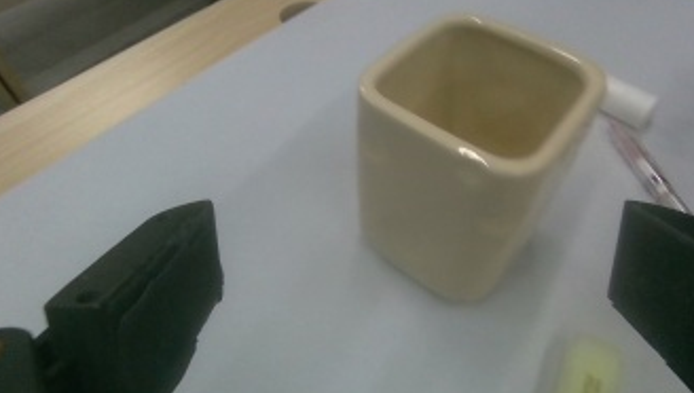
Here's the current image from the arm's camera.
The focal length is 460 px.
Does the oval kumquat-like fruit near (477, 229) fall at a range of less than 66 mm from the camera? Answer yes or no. not in this picture
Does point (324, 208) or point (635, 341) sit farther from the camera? point (324, 208)
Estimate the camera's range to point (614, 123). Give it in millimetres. 311 mm
